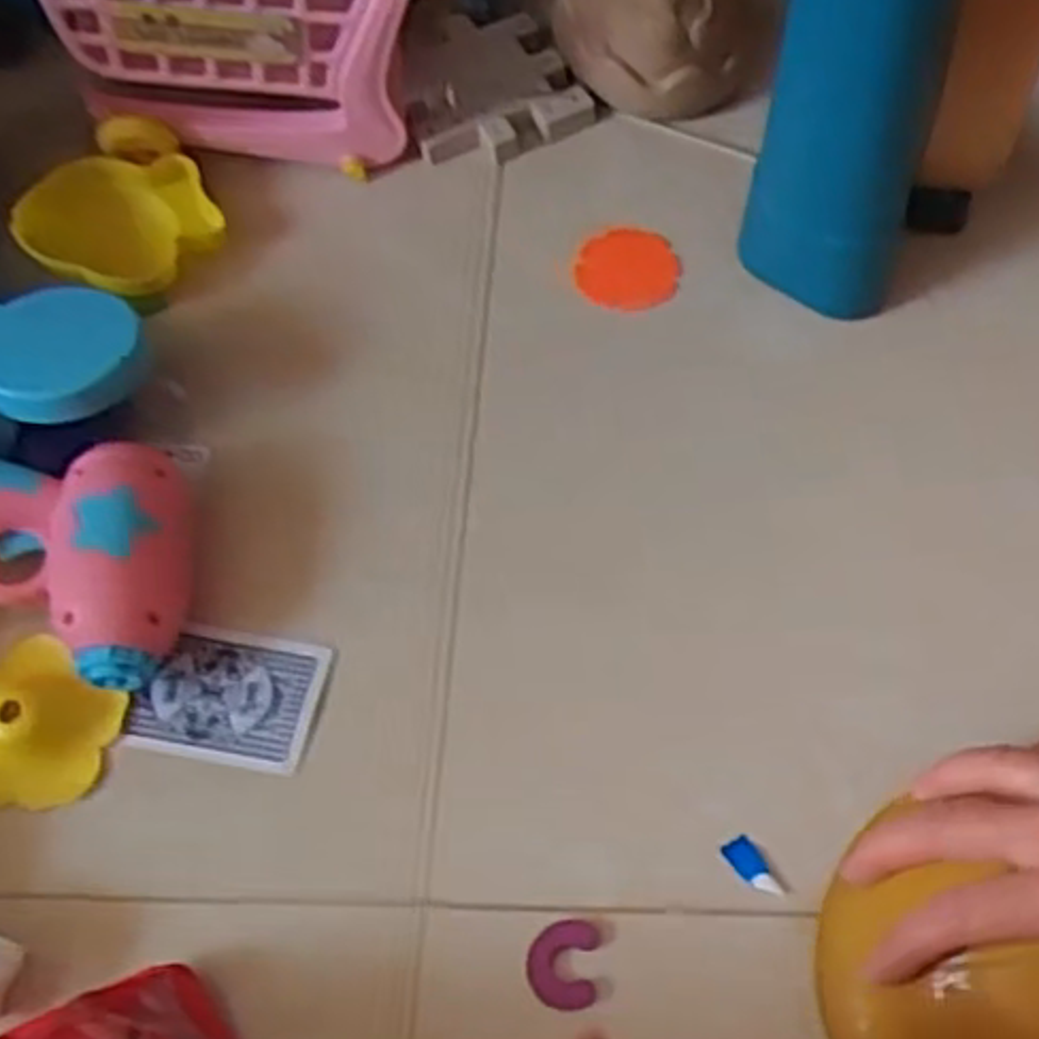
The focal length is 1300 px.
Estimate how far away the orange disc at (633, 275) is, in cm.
62.8
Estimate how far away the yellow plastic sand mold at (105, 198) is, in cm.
60.2
